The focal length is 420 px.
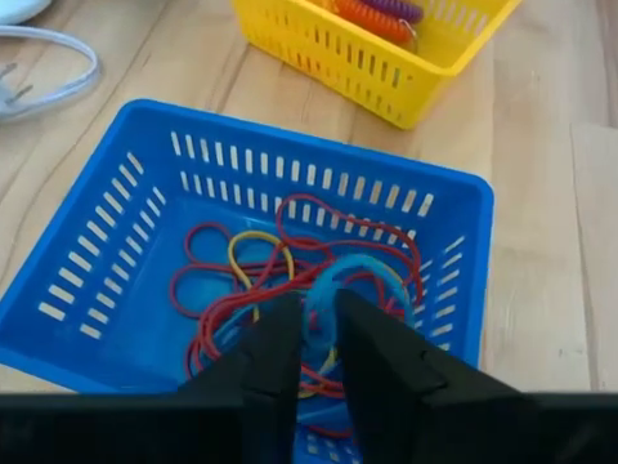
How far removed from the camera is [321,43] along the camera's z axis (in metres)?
0.223

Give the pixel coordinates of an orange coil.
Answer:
(376, 16)

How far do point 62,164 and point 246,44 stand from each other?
13.9 cm

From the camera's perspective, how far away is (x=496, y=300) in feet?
0.656

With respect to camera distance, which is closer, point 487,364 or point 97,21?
point 487,364

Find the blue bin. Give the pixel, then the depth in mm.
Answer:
(37, 342), 140 mm

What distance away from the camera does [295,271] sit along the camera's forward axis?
0.194 m

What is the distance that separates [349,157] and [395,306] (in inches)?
2.66

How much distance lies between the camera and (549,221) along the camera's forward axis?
0.221 metres

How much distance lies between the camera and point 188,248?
0.200m

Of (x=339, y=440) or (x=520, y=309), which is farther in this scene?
(x=520, y=309)

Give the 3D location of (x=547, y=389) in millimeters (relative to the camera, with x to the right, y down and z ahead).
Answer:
(102, 67, 182)

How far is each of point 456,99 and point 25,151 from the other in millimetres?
256

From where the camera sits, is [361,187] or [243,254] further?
[243,254]

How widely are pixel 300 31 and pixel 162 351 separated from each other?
0.585 ft

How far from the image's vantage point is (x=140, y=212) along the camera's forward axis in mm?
190

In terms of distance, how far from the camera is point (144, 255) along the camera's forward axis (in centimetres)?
19.6

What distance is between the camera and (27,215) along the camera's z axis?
0.691 feet

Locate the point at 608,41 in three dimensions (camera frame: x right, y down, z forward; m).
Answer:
(0.195, -0.124, 0.284)
